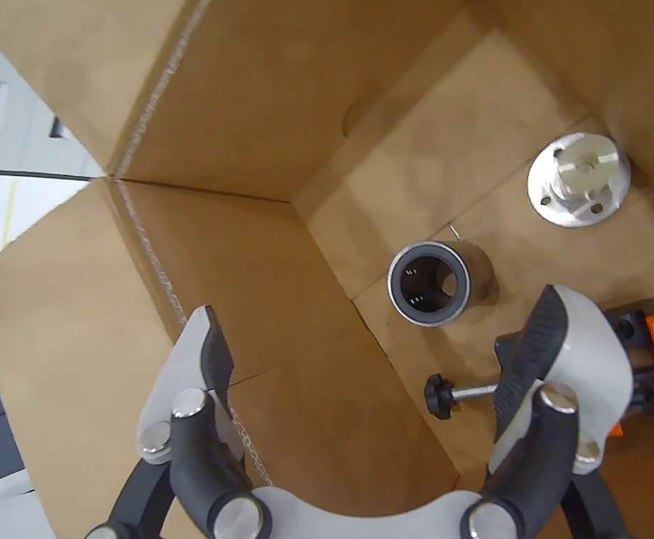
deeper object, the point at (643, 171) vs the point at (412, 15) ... The point at (412, 15).
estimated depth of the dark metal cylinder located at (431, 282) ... 242 millimeters.
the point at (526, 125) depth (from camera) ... 214 millimeters.
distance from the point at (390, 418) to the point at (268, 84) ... 243 millimeters.
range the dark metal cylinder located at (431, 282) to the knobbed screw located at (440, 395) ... 79 millimeters.
